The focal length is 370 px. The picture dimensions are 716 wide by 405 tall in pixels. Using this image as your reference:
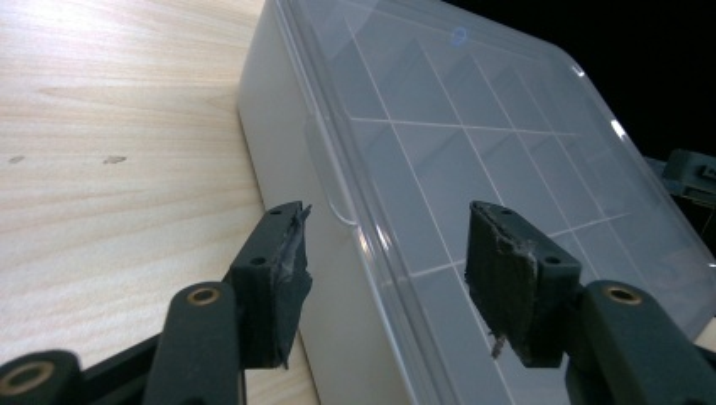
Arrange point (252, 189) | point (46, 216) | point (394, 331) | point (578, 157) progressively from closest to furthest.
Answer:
point (394, 331)
point (46, 216)
point (252, 189)
point (578, 157)

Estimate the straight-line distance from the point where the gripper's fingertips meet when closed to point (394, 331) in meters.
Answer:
0.032

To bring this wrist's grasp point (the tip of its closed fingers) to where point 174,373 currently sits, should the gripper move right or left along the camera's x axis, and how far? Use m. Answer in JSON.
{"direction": "left", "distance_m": 0.036}

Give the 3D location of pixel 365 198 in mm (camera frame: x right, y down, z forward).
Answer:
(2, -1, 113)

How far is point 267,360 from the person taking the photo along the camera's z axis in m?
0.076

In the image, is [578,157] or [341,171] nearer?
[341,171]

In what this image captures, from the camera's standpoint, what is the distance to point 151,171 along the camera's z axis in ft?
0.567

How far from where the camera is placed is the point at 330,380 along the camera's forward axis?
0.154m

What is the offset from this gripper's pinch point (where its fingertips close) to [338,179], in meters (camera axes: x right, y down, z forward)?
(-0.016, -0.015, 0.000)

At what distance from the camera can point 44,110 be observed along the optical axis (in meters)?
0.160

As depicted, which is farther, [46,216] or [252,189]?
[252,189]

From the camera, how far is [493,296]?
83 mm

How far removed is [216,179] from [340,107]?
0.300 feet

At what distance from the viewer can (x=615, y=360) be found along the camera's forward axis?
53mm

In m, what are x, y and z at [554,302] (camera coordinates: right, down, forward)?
(0.038, 0.019, 0.070)

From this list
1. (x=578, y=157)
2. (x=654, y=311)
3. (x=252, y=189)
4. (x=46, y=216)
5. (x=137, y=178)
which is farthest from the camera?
(x=578, y=157)

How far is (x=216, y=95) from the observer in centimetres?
21.3

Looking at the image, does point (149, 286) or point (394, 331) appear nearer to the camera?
point (394, 331)

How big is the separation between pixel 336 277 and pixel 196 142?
11.2 centimetres

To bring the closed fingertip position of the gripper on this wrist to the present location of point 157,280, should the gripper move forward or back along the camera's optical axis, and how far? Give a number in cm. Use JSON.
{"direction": "forward", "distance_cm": 4.0}

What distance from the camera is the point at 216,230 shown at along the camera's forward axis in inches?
6.96

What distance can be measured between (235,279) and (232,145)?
0.475 ft

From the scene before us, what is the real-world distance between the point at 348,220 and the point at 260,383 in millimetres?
90

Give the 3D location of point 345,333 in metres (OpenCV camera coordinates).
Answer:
(-0.005, 0.049, 0.138)

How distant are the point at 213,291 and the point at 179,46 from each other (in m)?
0.196

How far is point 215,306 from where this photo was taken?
0.219 ft

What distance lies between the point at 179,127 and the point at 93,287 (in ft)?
0.291
